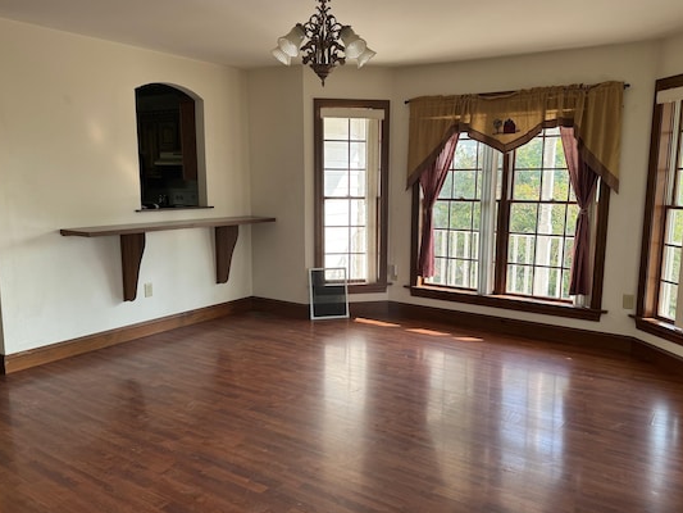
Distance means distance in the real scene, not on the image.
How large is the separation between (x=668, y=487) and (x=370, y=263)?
3813mm

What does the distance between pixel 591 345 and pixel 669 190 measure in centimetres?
151

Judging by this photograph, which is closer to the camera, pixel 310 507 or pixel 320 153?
pixel 310 507

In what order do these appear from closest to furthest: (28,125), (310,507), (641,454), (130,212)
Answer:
(310,507), (641,454), (28,125), (130,212)

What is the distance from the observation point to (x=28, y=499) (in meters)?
2.61

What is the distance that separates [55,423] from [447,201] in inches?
158

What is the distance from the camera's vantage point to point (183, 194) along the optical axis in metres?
6.07

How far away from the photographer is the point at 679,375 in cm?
424

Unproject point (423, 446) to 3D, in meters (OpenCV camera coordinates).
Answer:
(0.46, 1.07, 3.09)

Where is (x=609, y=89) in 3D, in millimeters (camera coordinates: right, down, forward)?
(2278, -1421, 4678)

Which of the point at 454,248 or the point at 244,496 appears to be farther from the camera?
the point at 454,248

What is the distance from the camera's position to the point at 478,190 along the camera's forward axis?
5546 mm

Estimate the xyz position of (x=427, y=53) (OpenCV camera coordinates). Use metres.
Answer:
(0.79, -1.86, 5.10)

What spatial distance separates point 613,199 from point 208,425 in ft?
12.5

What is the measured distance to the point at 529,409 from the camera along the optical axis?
358 cm

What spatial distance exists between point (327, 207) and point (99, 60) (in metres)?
2.49

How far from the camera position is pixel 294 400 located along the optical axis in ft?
12.3

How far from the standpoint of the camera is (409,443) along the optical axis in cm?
313

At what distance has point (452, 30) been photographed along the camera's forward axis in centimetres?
429

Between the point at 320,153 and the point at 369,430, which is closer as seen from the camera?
the point at 369,430

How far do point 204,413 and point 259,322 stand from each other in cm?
234

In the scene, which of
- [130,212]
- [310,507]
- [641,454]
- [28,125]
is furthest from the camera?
[130,212]

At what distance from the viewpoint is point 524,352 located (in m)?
4.83
